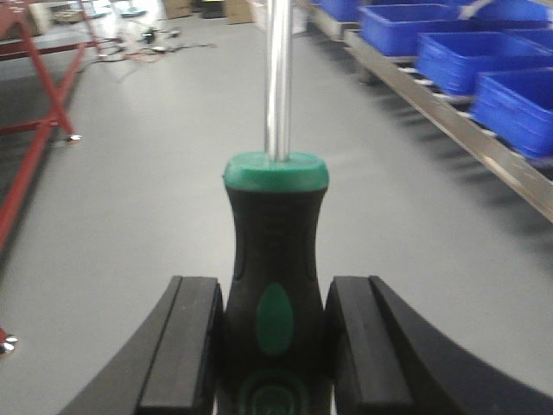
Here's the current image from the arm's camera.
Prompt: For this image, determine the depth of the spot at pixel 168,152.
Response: 2.30 m

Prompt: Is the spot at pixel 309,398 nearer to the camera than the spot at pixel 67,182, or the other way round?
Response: The spot at pixel 309,398

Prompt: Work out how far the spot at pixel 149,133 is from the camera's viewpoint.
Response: 2.48 m

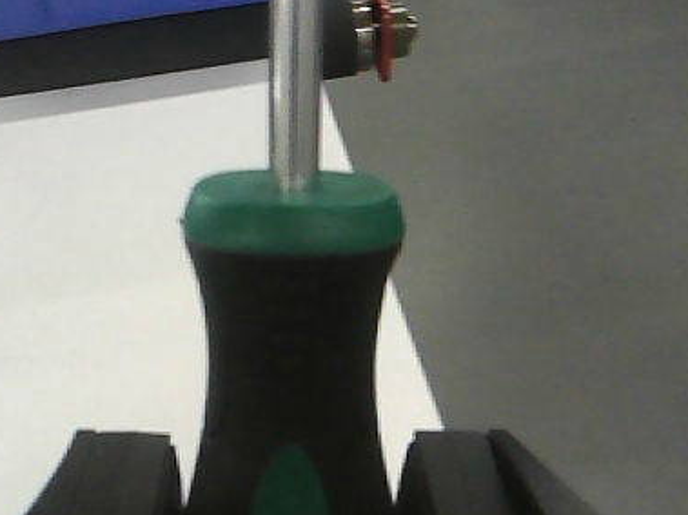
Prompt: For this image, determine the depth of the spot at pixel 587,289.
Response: 1.81 m

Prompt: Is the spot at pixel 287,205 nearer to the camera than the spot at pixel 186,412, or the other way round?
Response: The spot at pixel 287,205

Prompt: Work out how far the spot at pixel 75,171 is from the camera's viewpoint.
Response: 0.86 m

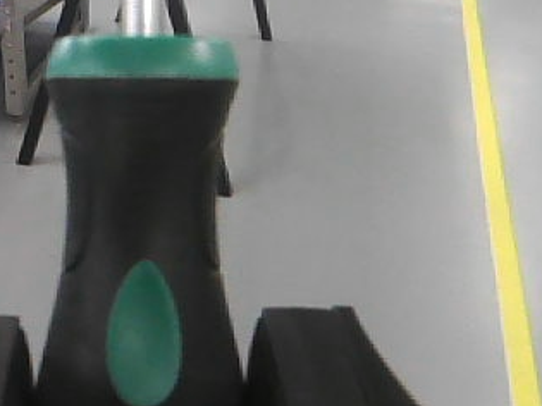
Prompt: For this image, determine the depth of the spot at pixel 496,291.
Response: 1.96 m

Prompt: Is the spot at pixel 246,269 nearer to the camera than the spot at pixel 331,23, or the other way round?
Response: The spot at pixel 246,269

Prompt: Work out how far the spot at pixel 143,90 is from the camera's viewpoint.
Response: 0.10 m

